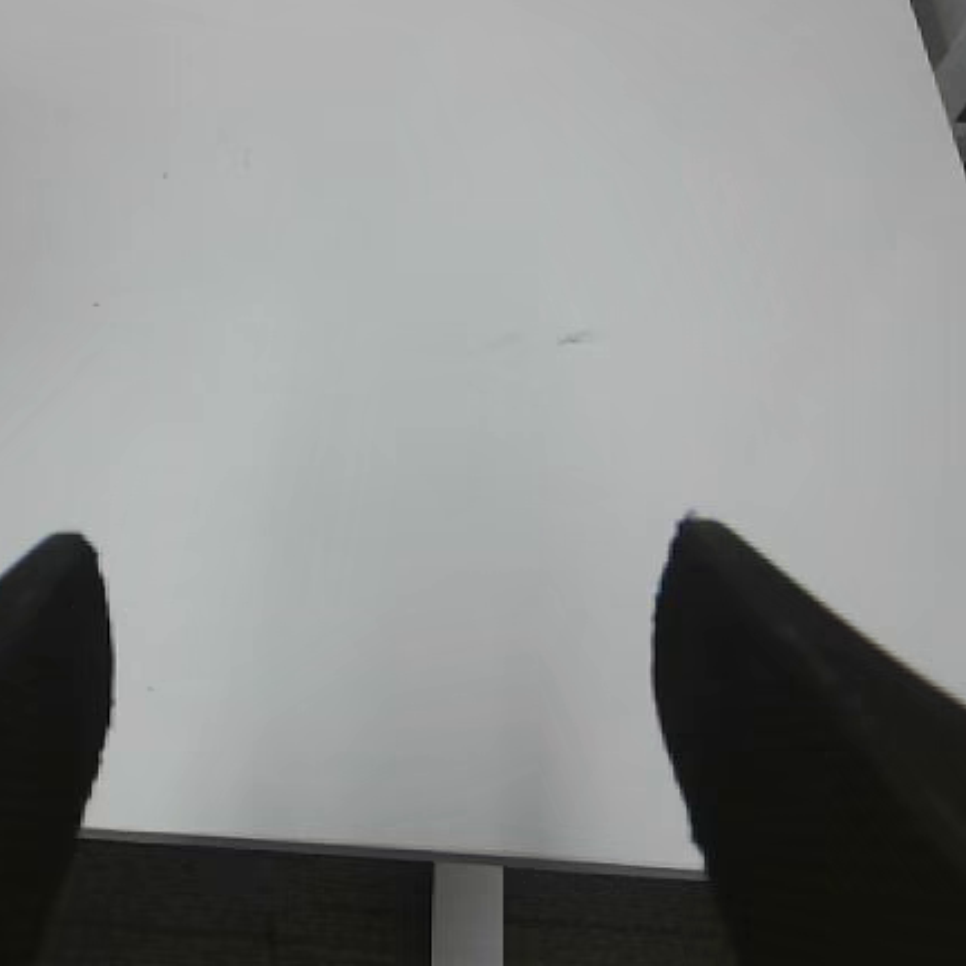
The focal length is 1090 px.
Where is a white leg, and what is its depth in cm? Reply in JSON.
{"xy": [463, 924], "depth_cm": 92.2}
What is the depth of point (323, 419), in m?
0.362
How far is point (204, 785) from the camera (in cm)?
30.3
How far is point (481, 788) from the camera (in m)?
0.309
